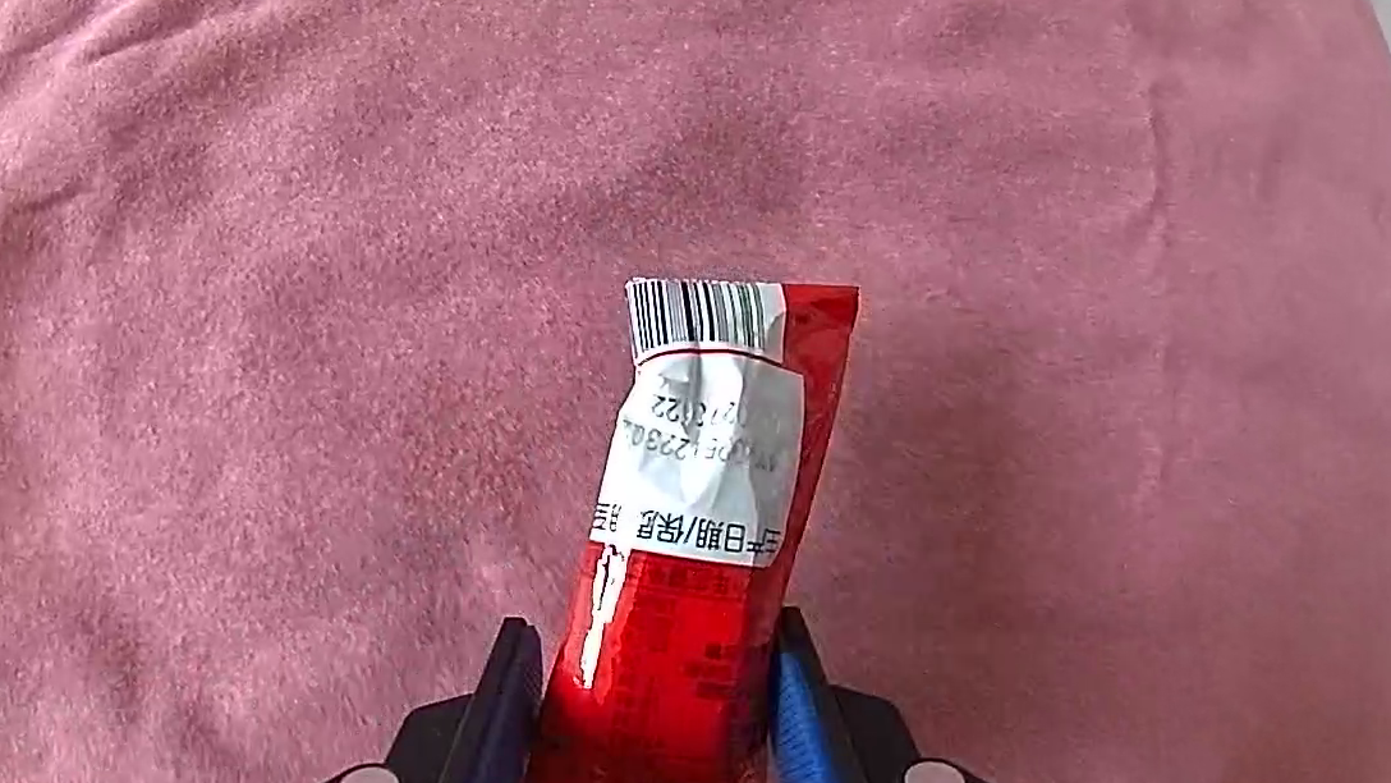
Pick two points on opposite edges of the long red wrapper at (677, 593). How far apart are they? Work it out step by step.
Real size ≈ 2.8 cm
Edges: (579, 578), (782, 610)
Size in pixels = sqrt((782 - 579)^2 + (610 - 578)^2) = 206 px
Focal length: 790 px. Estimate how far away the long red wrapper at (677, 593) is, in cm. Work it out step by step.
Distance = focal length * real size / size in pixels = 790 * 2.8 / 206 = 10.7 cm
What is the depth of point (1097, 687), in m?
0.168
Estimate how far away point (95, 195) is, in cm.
12.1
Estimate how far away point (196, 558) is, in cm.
12.3
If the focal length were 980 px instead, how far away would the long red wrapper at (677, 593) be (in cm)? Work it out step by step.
Distance = focal length * real size / size in pixels = 980 * 2.8 / 206 = 13.3 cm
